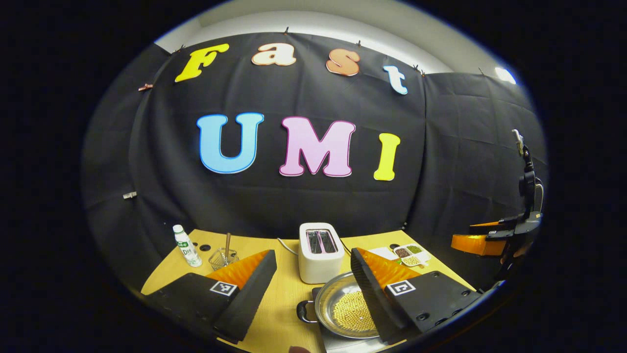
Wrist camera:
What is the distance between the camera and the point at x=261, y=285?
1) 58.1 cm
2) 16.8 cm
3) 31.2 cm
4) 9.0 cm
4
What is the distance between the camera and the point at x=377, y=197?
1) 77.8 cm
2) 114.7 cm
1
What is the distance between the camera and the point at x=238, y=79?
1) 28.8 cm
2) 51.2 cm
2
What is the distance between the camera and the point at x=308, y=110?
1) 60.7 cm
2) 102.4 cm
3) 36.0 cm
1
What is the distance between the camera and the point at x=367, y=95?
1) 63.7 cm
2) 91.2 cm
1
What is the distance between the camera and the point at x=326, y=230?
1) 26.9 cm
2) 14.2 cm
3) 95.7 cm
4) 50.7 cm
4
